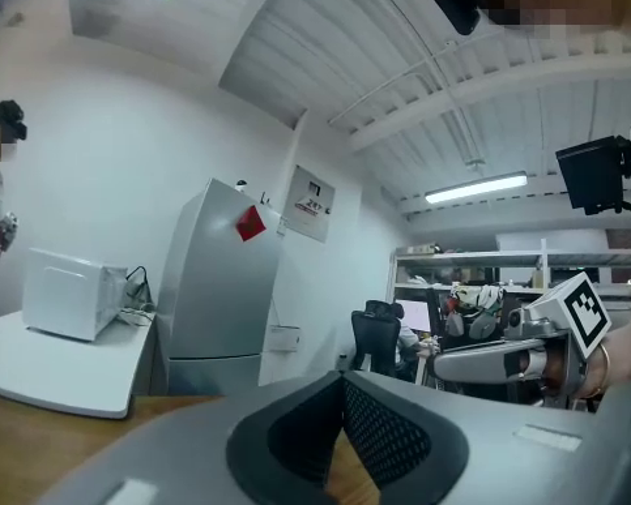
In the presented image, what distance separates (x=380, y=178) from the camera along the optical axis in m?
2.85

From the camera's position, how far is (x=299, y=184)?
5.713 feet

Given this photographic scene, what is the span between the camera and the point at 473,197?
2.56m

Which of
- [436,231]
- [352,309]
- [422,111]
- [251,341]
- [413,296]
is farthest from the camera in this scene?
[436,231]

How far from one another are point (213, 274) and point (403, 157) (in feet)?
8.22

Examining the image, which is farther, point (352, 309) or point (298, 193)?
point (352, 309)

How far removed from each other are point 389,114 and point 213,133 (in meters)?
1.65

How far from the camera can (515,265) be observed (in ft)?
6.22

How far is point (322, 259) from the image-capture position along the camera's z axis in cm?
182.8

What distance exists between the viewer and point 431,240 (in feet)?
11.36

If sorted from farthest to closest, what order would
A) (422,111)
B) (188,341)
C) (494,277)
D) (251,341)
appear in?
(494,277) → (422,111) → (251,341) → (188,341)

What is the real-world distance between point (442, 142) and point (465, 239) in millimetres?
2076

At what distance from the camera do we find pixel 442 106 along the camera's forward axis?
52.33 inches

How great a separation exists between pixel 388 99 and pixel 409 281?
7.685ft

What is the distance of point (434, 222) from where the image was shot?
3.19 metres

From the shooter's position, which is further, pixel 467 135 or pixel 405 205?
pixel 405 205

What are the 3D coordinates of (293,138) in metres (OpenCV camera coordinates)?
(-0.244, -1.158, 1.917)

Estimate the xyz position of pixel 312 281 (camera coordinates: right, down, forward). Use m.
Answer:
(-0.026, 0.254, 1.743)

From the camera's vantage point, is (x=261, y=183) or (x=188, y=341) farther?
(x=261, y=183)

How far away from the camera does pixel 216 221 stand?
91.1 cm

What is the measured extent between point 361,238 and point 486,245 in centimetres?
263.2

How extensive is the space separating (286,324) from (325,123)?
210.5 centimetres

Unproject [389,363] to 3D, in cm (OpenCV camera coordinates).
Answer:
(62.3, 94.7, 143.6)
